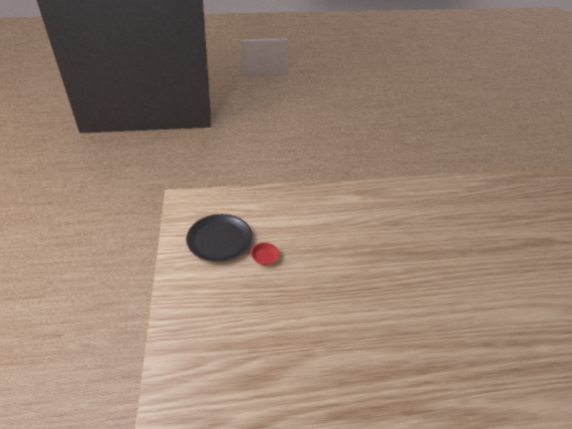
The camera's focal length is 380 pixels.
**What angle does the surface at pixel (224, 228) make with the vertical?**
Approx. 90°

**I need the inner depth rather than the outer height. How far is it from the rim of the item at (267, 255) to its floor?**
Approx. 0.010 m

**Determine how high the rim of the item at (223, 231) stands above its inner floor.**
Approx. 0.008 m

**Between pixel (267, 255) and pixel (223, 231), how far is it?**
Approx. 0.113 m

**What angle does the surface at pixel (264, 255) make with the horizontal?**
Approx. 1°

